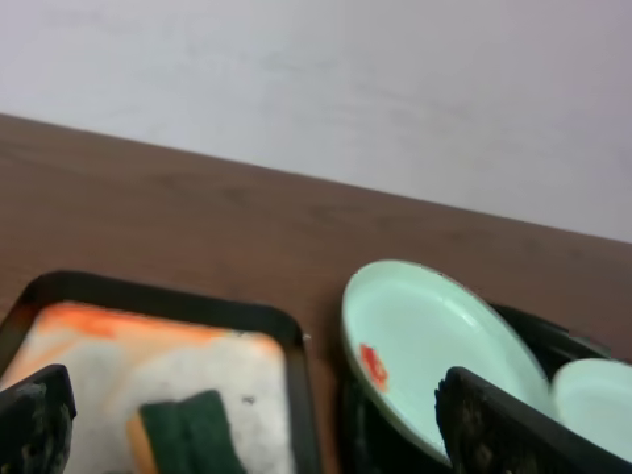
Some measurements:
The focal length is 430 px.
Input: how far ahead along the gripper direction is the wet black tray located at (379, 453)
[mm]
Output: Along where the gripper points, the separation between its tips and the wet black tray located at (379, 453) is 112 millimetres.
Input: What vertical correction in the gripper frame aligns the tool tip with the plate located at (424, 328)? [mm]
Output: The up/down move of the end effector in its own frame that lines it up with the plate located at (424, 328) is 163 millimetres down.
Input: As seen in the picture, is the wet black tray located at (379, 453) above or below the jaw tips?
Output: The wet black tray located at (379, 453) appears below the jaw tips in the picture.
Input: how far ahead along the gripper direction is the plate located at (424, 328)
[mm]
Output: Along where the gripper points, the separation between its tips and the plate located at (424, 328) is 230 millimetres.
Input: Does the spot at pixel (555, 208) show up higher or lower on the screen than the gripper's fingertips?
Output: In the photo, the spot at pixel (555, 208) appears higher than the gripper's fingertips.
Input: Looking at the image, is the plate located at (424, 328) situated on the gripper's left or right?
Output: To center on the plate located at (424, 328), the arm must translate right.
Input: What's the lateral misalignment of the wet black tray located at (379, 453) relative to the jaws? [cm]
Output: Compared with the fingertips, the wet black tray located at (379, 453) sits off to the side by 7.9 centimetres right.
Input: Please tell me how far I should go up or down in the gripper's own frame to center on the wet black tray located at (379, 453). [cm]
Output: The up/down offset of the wet black tray located at (379, 453) from the tool axis, in the tool frame, is 17.0 centimetres down.
